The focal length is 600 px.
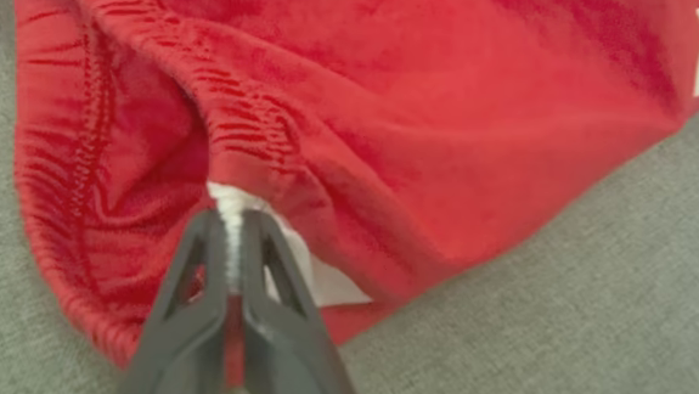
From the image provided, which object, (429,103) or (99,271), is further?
(429,103)

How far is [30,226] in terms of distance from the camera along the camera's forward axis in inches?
4.33

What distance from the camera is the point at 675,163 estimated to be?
0.683ft

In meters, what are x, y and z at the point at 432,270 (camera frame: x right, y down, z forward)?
(0.017, 0.016, 0.136)

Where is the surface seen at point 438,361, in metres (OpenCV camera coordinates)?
(0.019, 0.036, 0.137)

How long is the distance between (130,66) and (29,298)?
0.182ft

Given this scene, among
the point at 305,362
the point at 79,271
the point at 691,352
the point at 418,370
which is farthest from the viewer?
the point at 691,352

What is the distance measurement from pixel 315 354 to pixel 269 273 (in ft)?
0.07

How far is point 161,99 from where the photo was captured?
0.417 feet

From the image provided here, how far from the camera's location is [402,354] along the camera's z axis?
0.13m

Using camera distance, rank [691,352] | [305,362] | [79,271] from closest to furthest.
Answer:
[305,362] → [79,271] → [691,352]

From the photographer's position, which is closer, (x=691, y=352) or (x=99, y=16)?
(x=99, y=16)

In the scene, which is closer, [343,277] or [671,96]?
[343,277]

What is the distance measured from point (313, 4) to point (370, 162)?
0.04 metres

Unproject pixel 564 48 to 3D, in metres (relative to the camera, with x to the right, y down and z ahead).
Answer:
(0.056, -0.040, 0.175)

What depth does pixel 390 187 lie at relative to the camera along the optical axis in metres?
0.14

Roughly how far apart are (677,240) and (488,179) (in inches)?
2.90

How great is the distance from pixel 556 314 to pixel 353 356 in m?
0.06

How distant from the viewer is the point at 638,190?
0.19m

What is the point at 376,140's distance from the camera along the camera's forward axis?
0.438ft

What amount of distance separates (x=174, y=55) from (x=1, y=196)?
0.05 metres

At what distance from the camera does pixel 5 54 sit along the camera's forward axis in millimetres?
146

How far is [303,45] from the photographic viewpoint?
14.6 cm
